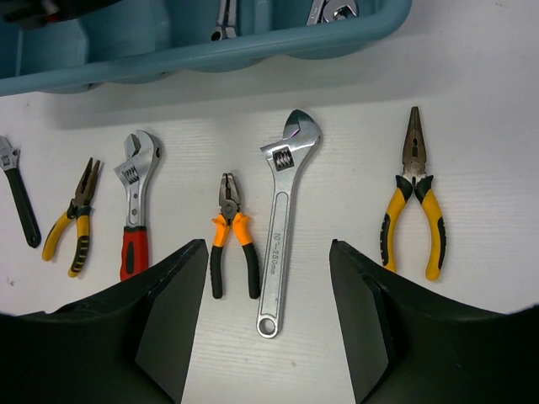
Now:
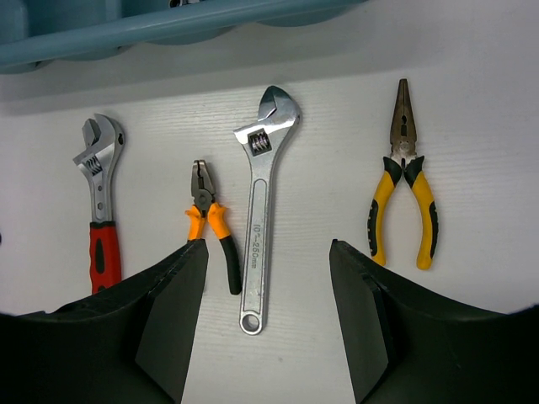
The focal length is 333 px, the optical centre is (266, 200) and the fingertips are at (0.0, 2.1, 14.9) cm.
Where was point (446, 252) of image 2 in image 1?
[454, 265]
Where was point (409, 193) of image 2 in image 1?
[419, 208]
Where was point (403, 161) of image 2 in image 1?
[414, 179]
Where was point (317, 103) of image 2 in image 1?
[336, 126]
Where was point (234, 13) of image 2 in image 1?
[267, 47]
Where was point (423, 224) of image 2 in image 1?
[431, 237]
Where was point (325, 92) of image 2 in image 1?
[344, 116]
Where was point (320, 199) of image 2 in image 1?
[336, 212]
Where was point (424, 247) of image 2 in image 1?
[433, 259]
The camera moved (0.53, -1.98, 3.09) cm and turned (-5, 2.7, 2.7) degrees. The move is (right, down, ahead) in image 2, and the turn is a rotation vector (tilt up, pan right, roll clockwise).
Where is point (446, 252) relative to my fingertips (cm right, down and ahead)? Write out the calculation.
Match in image 1: (454, 265)
Lens distortion: small
Without the rotation = (454, 265) rotated by (5, -2.7, -2.7) degrees = (434, 226)
Parallax in y = 226 - 252 = -26 px
Pixels from centre = 226 - 200 = 26 px
Depth = (focal length × move down - pixels from centre × move ahead) / parallax = (333 × (-1.98) - 26 × 3.09) / (-26) = (-659.34 - 80.34) / (-26) = -739.68 / (-26) = 28.4 cm
Right of the camera ≈ 15.6 cm
Down from the camera ≈ 4.4 cm
Offset = (right, down, depth) - fingertips = (15.6, 4.4, 28.4) - (0.0, 2.1, 14.9) = (15.6, 2.3, 13.5) cm
Between the fingers? no
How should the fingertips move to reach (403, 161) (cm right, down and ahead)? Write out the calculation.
Match in image 1: (414, 179)
Lens distortion: small
Without the rotation = (414, 179) rotated by (5, -2.7, -2.7) degrees = (395, 144)
Parallax in y = 144 - 161 = -17 px
Pixels from centre = 144 - 200 = -56 px
Depth = (focal length × move down - pixels from centre × move ahead) / parallax = (333 × (-1.98) - (-56) × 3.09) / (-17) = (-659.34 - (-173.04)) / (-17) = -486.3 / (-17) = 28.6 cm
Right of the camera = (x - centre x) × depth / focal length = (403 - 266) × 28.6 / 333 = 11.8 cm
Down from the camera = (y - centre y) × depth / focal length = (161 - 200) × 28.6 / 333 = -3.3 cm
Offset = (right, down, depth) - fingertips = (11.8, -3.3, 28.6) - (0.0, 2.1, 14.9) = (11.8, -5.4, 13.7) cm
Between the fingers? no
